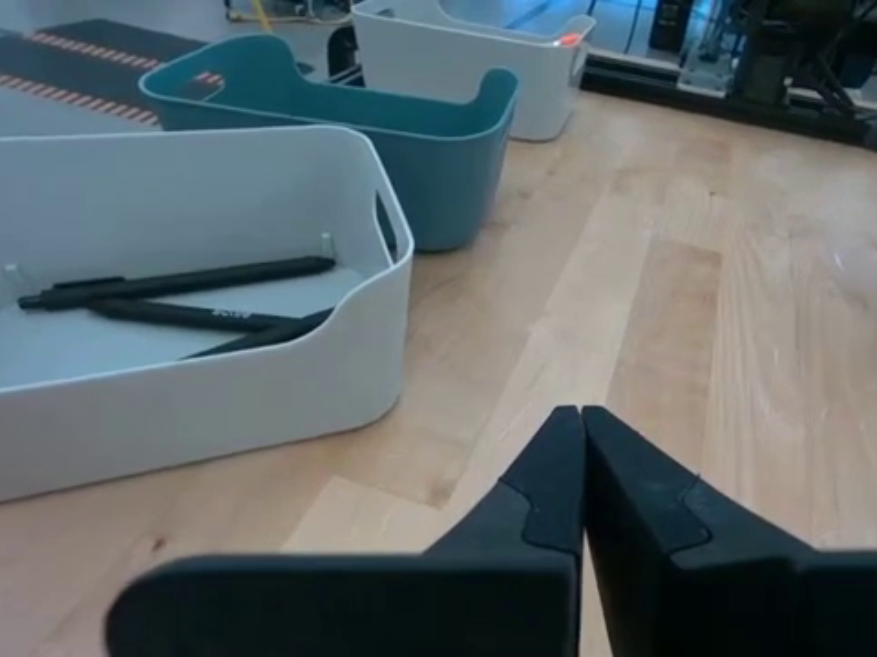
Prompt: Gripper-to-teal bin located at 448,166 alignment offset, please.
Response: Left 5.4cm; up 3.2cm

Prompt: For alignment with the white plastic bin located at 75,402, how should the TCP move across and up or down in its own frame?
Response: Left 15.3cm; down 2.8cm

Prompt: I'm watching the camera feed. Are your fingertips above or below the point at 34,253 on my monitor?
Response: Below

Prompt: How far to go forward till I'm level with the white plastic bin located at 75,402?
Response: About 6.9cm

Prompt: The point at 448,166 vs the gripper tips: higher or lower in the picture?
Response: Higher

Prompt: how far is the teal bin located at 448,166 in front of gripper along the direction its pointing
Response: About 22.7cm

